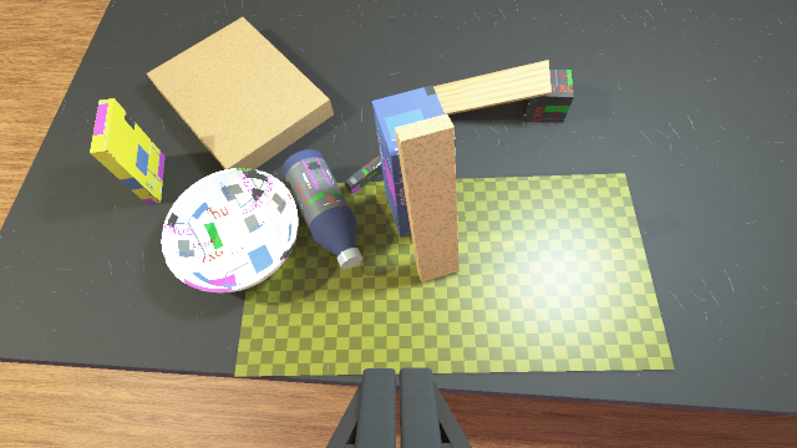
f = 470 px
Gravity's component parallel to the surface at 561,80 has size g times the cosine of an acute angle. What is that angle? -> around 90 degrees
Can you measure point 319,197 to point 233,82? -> around 276 millimeters
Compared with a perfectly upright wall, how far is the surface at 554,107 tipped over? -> around 0 degrees
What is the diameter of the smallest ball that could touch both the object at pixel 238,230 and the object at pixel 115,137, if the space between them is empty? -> around 62 millimeters
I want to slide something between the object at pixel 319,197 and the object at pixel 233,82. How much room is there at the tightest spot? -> around 57 millimeters
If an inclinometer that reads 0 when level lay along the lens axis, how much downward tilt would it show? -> around 64 degrees
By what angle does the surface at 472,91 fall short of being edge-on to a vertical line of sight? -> around 70 degrees
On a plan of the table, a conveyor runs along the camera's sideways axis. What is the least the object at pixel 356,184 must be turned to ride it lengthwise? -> around 41 degrees
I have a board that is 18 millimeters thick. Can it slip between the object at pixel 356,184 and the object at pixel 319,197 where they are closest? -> no
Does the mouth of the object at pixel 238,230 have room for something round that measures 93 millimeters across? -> yes
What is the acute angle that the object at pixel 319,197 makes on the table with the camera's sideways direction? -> around 63 degrees
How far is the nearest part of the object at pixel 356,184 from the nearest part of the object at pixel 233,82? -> around 122 millimeters
